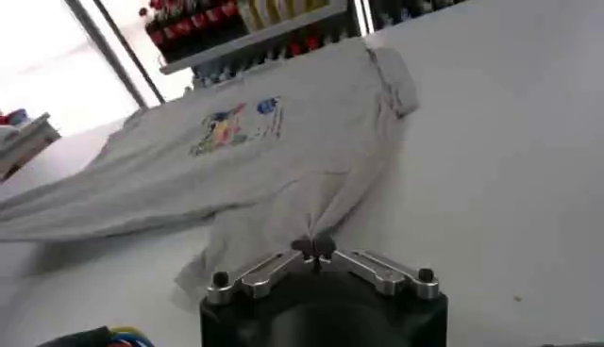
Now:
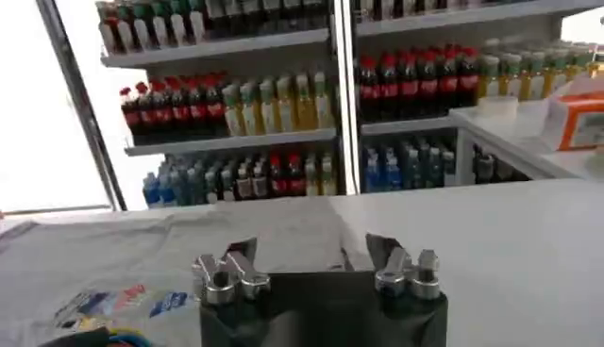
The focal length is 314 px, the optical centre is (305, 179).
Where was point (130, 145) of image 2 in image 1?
[163, 64]
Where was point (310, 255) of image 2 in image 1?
[343, 72]
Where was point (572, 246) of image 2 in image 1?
[539, 15]
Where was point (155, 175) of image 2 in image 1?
[191, 89]
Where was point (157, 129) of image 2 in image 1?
[182, 43]
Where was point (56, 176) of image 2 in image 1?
[104, 117]
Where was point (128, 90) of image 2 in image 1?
[145, 10]
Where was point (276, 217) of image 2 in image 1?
[312, 62]
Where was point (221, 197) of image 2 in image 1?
hidden
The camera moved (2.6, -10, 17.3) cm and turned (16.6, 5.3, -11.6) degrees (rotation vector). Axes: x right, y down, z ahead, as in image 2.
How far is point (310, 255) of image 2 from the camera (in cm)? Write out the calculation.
Same point in image 1: (343, 72)
Lens distortion: small
Corrected for the turn = (343, 72) rotated by (-16.6, -5.3, 11.6) degrees = (323, 173)
Parallax in y = 173 - 255 = -82 px
Pixels from centre = 173 - 179 = -6 px
Depth = (focal length * move down - pixels from centre * move ahead) / parallax = (314 * (-10) - (-6) * 17.3) / (-82) = (-3140 - (-103.8)) / (-82) = -3036.2 / (-82) = 37.0 cm
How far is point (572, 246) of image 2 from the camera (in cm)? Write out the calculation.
Same point in image 1: (539, 15)
Lens distortion: small
Corrected for the turn = (539, 15) rotated by (-16.6, -5.3, 11.6) degrees = (497, 163)
Parallax in y = 163 - 246 = -83 px
Pixels from centre = 163 - 179 = -16 px
Depth = (focal length * move down - pixels from centre * move ahead) / parallax = (314 * (-10) - (-16) * 17.3) / (-83) = (-3140 - (-276.8)) / (-83) = -2863.2 / (-83) = 34.5 cm
